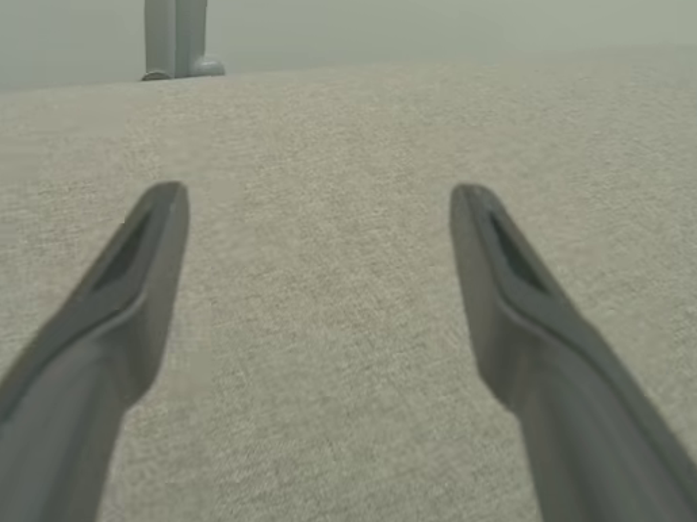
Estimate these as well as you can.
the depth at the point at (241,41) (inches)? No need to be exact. Roughly 28 inches
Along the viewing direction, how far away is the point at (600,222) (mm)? Roughly 304 millimeters
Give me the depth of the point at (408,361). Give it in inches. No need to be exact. Roughly 9 inches
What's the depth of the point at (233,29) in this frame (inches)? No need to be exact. Roughly 27 inches
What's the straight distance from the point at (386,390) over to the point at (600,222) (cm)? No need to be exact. Roughly 15 centimeters
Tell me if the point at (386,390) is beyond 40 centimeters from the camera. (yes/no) No
